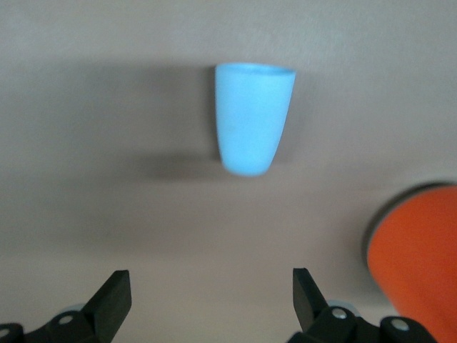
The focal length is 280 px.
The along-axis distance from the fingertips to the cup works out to 10.3 centimeters.
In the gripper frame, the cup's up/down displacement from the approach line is 9.9 centimeters up.
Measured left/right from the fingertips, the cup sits 3.2 centimeters right.
